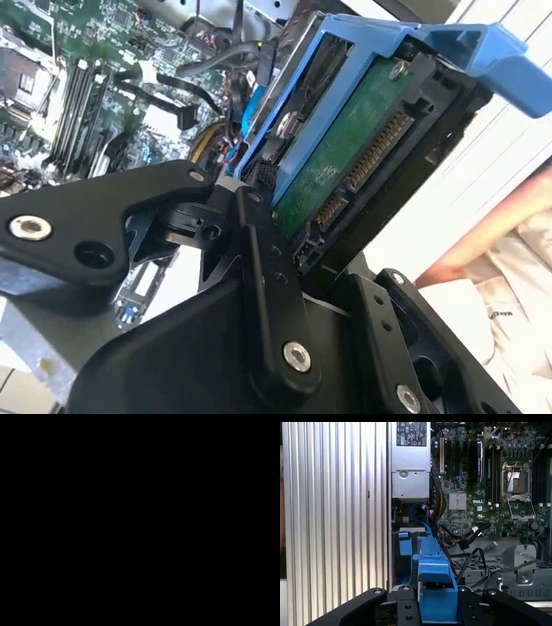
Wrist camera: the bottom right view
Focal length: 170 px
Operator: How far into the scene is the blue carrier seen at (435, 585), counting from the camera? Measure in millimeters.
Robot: Somewhere near 110 millimeters.
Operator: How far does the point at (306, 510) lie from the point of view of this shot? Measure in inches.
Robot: Somewhere near 17.2 inches.
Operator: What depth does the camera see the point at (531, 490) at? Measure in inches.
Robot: It's roughly 17.0 inches from the lens.
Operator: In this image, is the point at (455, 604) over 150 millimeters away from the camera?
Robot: no
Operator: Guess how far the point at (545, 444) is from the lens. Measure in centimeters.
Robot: Approximately 42.3 centimeters.
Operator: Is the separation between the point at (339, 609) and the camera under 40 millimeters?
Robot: no
